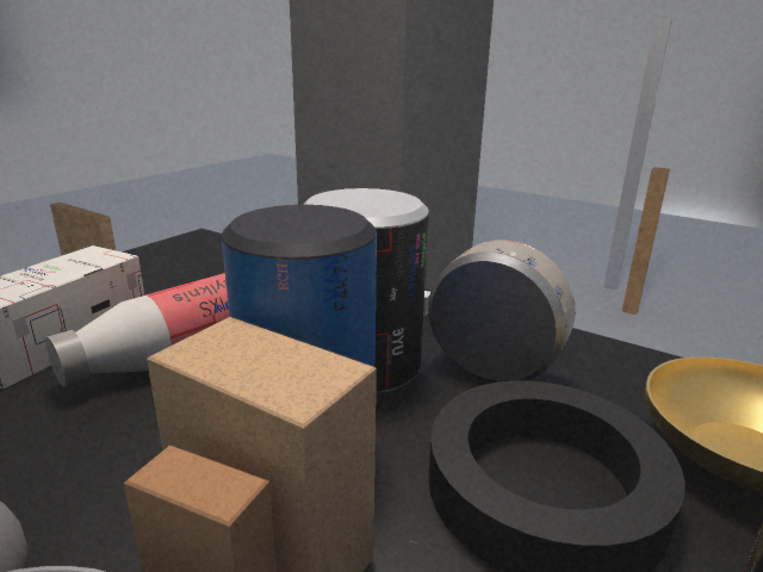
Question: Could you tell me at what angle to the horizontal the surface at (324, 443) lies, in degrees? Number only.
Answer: 90

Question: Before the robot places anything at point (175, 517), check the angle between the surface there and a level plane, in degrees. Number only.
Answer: 90

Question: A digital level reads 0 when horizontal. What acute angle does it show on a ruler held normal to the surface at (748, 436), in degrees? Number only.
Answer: 90

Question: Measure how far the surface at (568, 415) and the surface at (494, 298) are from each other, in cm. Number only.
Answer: 8

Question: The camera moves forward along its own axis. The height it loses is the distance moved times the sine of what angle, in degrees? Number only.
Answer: 23

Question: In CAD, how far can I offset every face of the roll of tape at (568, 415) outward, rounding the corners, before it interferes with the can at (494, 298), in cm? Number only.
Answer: 2

